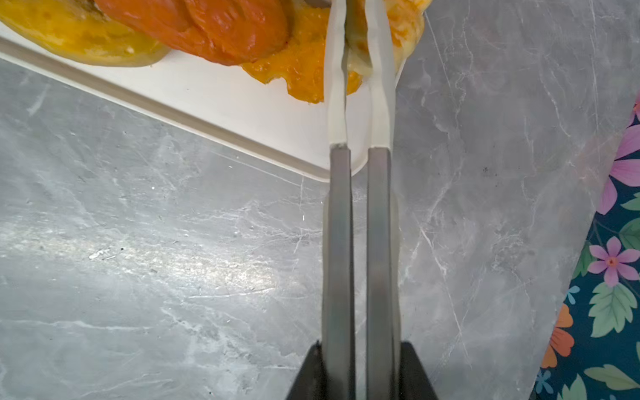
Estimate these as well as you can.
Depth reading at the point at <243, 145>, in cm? 21.4cm.
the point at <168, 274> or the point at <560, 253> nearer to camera The point at <168, 274>.
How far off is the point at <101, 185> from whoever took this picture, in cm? 20.5cm.
